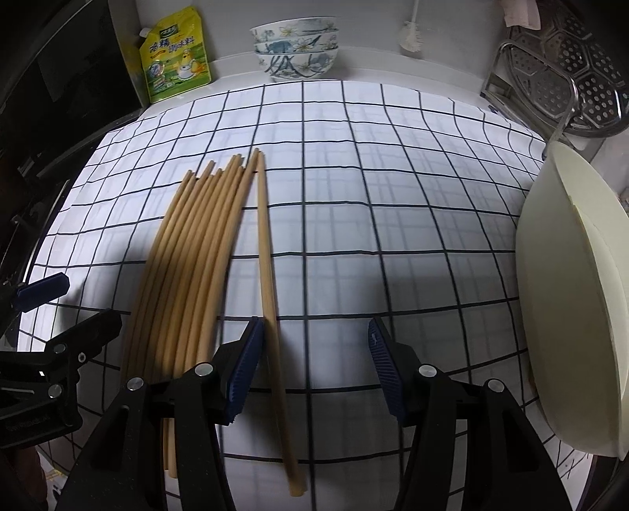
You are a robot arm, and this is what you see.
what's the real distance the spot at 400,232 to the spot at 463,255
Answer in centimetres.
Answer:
4.9 centimetres
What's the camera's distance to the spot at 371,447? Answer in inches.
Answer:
3.7 inches
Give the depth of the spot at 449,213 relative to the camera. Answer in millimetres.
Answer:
161 millimetres
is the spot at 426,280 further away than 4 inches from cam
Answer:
yes
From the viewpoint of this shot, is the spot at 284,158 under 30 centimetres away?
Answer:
yes
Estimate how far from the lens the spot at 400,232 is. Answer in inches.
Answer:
6.0 inches
